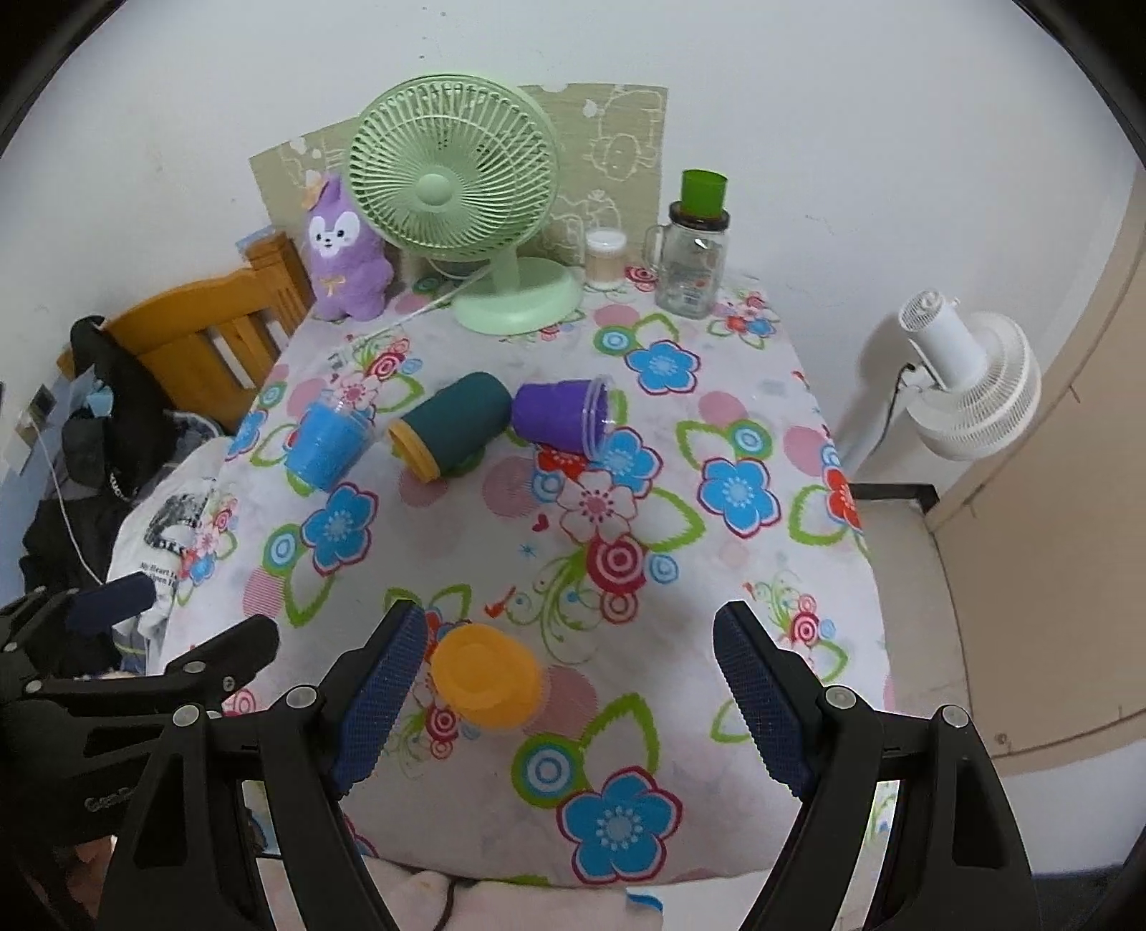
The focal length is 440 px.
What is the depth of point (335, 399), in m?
0.484
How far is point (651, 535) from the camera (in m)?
0.372
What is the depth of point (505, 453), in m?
0.426
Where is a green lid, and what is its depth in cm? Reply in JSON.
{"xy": [702, 189], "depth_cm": 39.4}
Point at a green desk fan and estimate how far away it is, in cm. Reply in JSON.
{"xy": [451, 160], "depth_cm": 29.8}
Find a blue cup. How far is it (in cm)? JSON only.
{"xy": [331, 437], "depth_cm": 38.4}
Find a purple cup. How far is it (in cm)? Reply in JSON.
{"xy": [563, 415], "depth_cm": 37.4}
